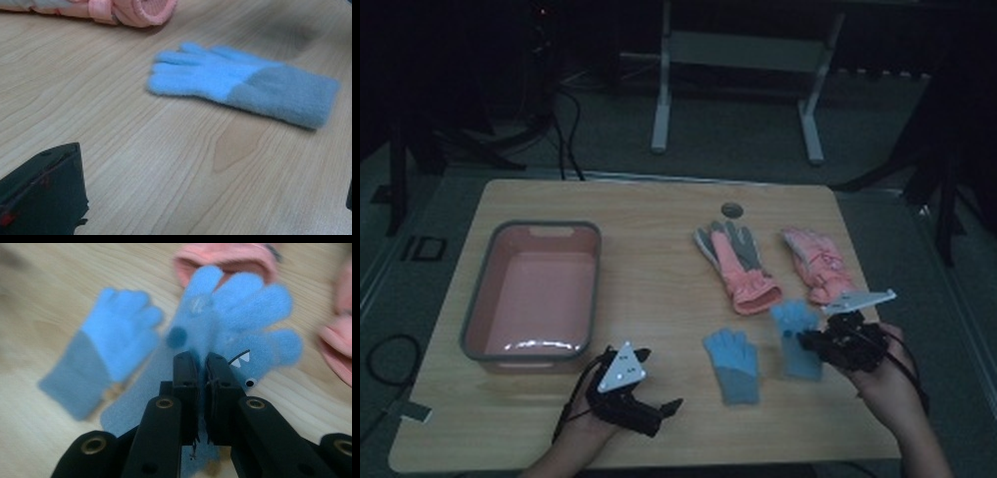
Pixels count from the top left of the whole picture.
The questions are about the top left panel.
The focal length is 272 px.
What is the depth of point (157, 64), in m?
0.213
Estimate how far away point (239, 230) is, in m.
0.129
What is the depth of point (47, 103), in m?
0.179
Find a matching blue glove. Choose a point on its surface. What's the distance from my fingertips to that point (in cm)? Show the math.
Where the fingertips would meet: pixel (214, 163), depth ≈ 11.4 cm
Matching blue glove: pixel (245, 83), depth ≈ 19.0 cm
Forward = object depth − fingertip depth = 19.0 − 11.4 = 7.6 cm
Right of the fingertips ≈ 2.8 cm
Down from the fingertips ≈ -5.1 cm
Total distance = √(forward² + right² + down²) = √(7.6² + 2.8² + (-5.1)²) = 9.6 cm
